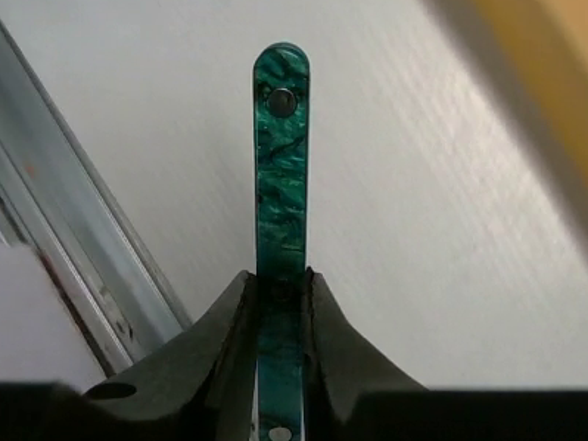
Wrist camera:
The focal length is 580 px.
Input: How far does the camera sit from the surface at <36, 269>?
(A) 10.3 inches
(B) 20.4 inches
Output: (A)
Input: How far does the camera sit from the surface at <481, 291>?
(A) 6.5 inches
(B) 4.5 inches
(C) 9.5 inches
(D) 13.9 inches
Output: (C)
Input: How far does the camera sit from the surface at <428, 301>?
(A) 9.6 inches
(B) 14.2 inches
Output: (A)
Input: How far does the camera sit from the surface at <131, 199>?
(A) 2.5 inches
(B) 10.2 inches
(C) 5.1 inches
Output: (B)
